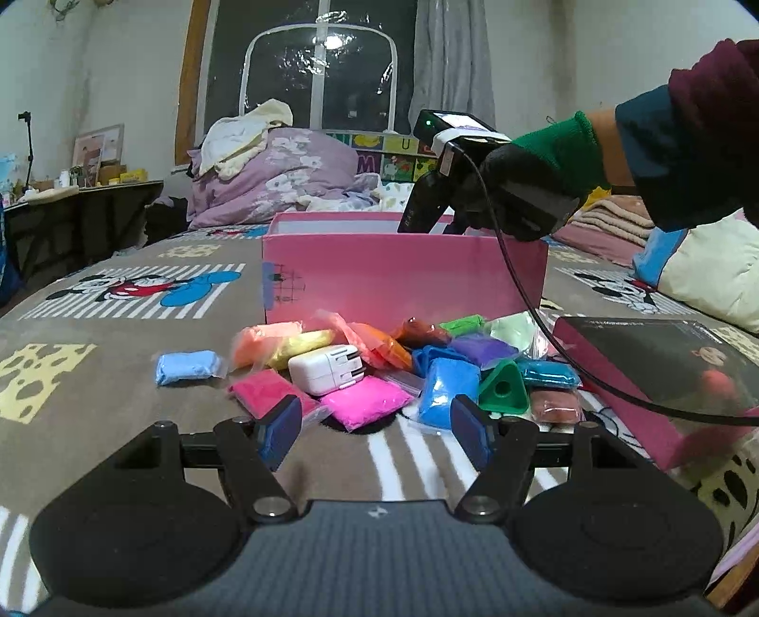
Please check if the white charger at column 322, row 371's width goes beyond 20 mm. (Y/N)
Y
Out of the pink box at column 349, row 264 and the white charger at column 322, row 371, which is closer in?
The white charger
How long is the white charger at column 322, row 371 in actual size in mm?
51 mm
